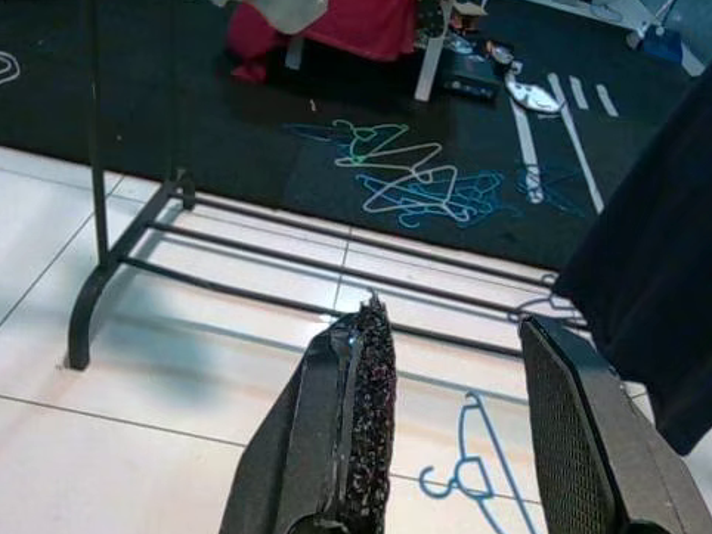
**How far is pixel column 158, row 307 from me, looking through this camera? In cm, please.**
~107.0 centimetres

**Find the distance between pixel column 22, row 407 and the camera. In cm, please.**
~88.8 centimetres

**For the log: distance between pixel column 22, row 407 and pixel column 386, row 143? In cm, please.**
~110.3 centimetres

**Pixel column 625, row 323 from pixel column 158, row 307, distance? In cm, please.**
~76.6 centimetres

**distance from camera to pixel column 625, row 323? In cm, please.**
~88.1 centimetres

